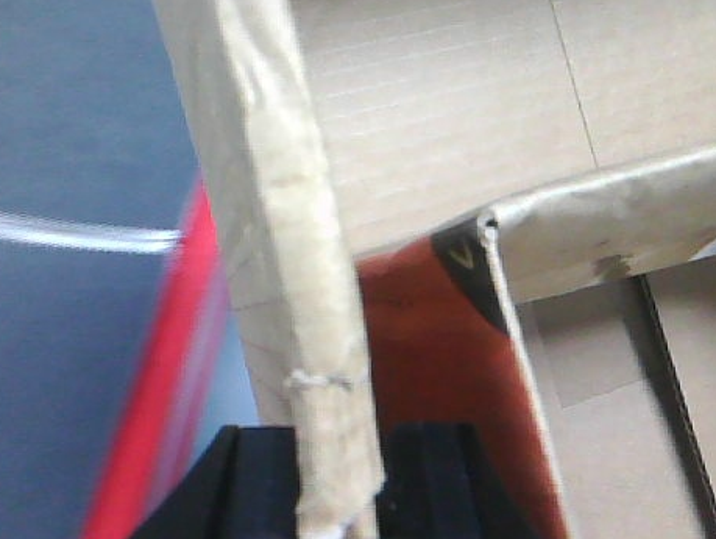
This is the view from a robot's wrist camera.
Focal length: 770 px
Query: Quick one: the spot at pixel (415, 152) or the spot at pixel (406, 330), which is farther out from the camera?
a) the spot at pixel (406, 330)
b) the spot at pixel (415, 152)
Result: b
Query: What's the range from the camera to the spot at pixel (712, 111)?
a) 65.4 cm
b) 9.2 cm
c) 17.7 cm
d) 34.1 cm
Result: d
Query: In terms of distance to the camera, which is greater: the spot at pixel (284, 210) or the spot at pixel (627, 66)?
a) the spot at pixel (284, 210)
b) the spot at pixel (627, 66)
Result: b
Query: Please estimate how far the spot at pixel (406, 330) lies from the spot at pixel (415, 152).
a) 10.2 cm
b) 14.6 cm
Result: b
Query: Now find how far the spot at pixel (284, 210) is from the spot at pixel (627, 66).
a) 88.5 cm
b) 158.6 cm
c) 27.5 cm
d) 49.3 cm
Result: c
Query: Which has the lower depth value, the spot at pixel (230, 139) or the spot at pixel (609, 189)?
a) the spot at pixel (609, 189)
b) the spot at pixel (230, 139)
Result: b
